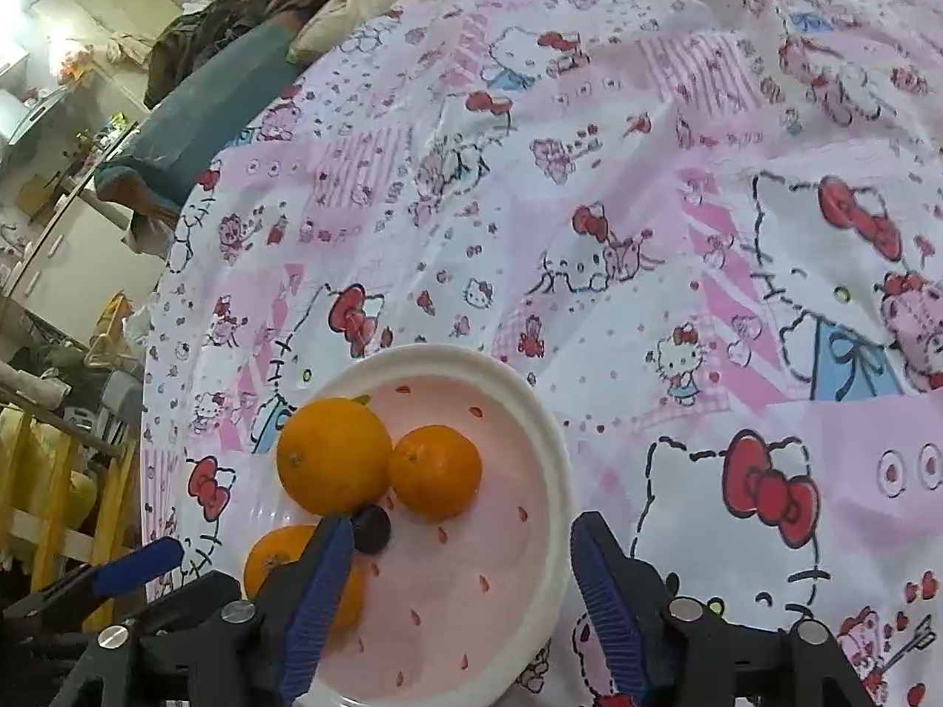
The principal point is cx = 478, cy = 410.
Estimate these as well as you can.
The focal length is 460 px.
Q1. What is the position of the oranges expressed in the camera frame? Axes: x right, y down, z forward. Answer in meters.
A1. [-0.061, 0.023, 0.213]

Q2. Where would the mandarin be in the camera's coordinate system (x right, y down, z forward)? Give x, y, z in meters.
A2. [-0.011, 0.029, 0.198]

